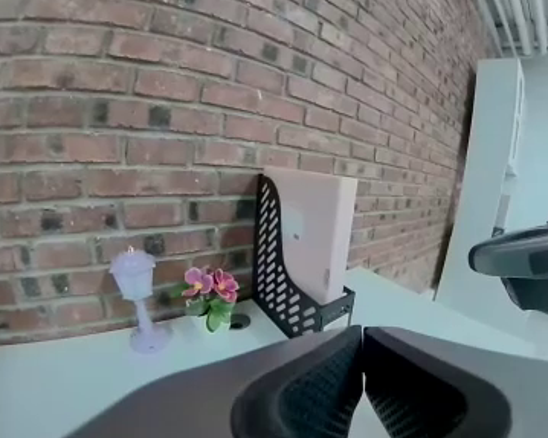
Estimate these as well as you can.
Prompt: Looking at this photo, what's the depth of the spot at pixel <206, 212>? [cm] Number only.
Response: 49.9

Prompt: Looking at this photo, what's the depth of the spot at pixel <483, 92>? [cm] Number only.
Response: 85.2

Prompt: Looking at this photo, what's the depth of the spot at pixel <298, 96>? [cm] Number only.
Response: 52.0

